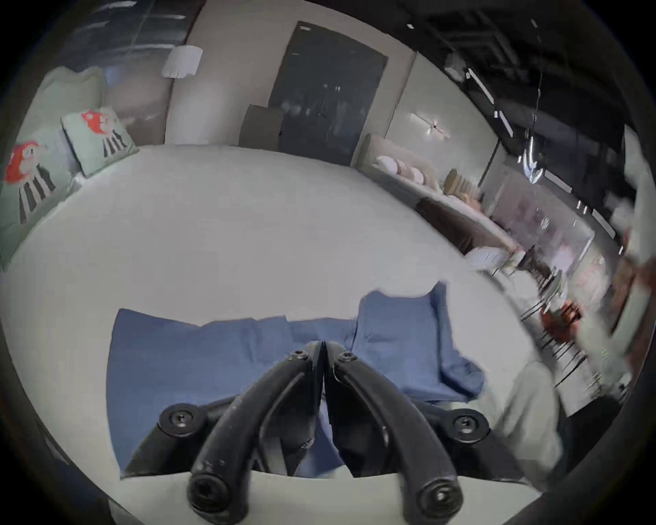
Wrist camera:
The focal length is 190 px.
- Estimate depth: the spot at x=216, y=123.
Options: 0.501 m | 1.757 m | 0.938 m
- 1.757 m
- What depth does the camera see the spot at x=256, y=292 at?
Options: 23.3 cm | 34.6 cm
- 23.3 cm
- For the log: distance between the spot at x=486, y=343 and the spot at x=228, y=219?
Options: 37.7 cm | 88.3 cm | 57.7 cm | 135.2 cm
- 57.7 cm
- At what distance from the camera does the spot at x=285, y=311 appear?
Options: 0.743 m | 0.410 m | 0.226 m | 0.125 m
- 0.226 m
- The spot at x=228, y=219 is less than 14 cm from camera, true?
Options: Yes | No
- No
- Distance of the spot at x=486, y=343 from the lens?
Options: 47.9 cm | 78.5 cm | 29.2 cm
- 29.2 cm
